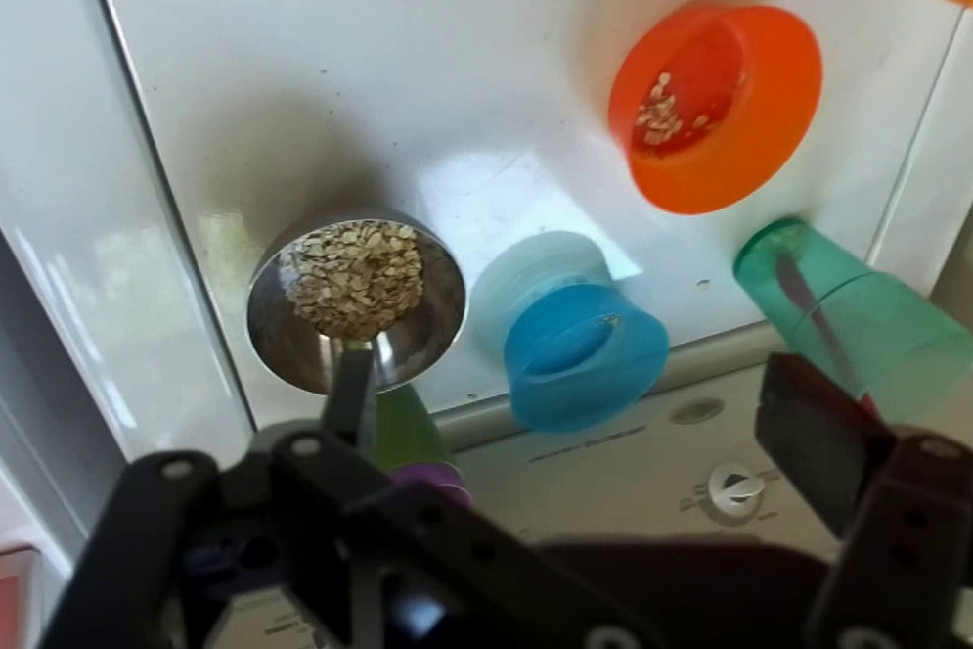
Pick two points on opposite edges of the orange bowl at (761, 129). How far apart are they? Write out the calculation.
Real size ~ 11.4 cm
Edge pixels: (678, 9), (761, 186)
Size in the image = sqrt((761 - 678)**2 + (186 - 9)**2) = 195 px
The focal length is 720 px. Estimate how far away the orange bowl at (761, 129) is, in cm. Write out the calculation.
Distance = focal length * real size / size in the image = 720 * 11.4 / 195 = 42.1 cm
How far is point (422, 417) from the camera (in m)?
0.474
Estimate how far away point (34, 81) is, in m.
0.336
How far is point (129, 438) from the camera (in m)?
0.470
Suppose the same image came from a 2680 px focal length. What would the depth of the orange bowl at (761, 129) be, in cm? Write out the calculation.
Distance = focal length * real size / size in the image = 2680 * 11.4 / 195 = 156.7 cm
